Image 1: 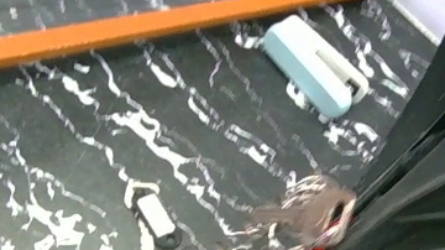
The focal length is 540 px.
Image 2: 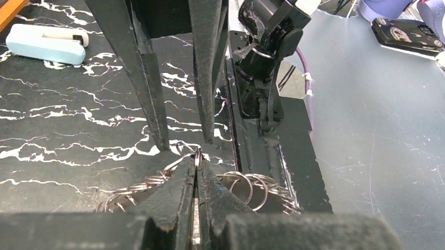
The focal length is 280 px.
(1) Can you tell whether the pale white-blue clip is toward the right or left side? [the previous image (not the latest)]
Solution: Right
